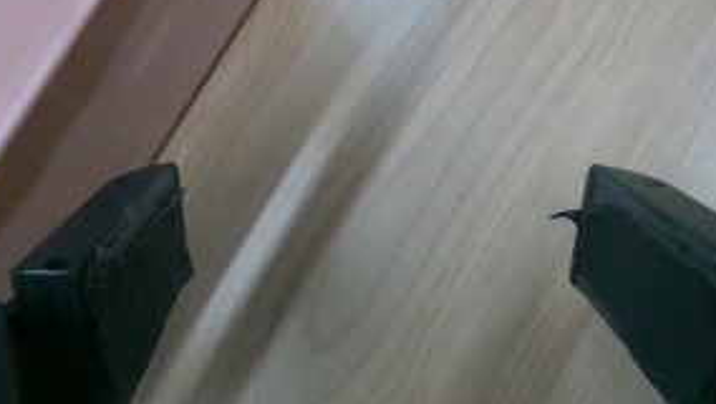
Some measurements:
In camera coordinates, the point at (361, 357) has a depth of twelve centimetres.
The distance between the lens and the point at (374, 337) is twelve centimetres.
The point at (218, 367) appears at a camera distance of thirteen centimetres.
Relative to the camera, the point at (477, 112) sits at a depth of thirteen centimetres.
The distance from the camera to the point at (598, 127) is thirteen centimetres.
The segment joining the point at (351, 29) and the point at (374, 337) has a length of eight centimetres.
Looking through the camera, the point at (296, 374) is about twelve centimetres away.
